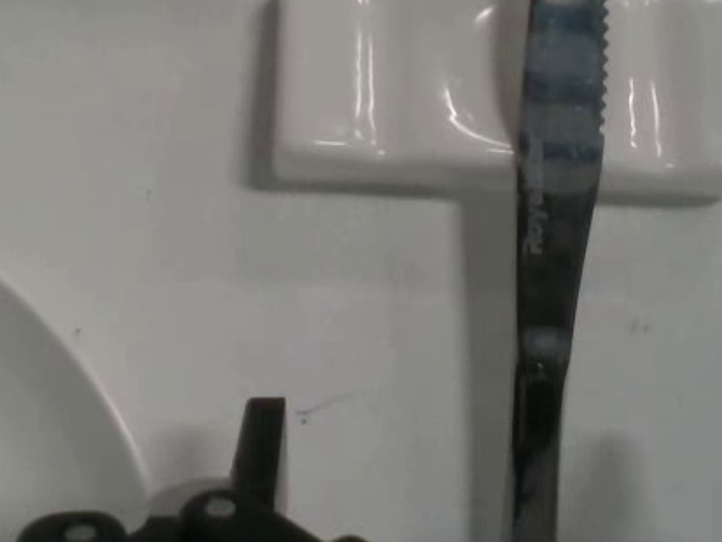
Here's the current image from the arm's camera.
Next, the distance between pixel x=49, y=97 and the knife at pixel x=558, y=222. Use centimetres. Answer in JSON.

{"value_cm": 10.6}

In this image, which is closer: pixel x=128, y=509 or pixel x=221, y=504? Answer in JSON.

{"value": "pixel x=221, y=504"}

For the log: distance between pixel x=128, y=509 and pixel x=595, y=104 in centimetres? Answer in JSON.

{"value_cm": 11.8}

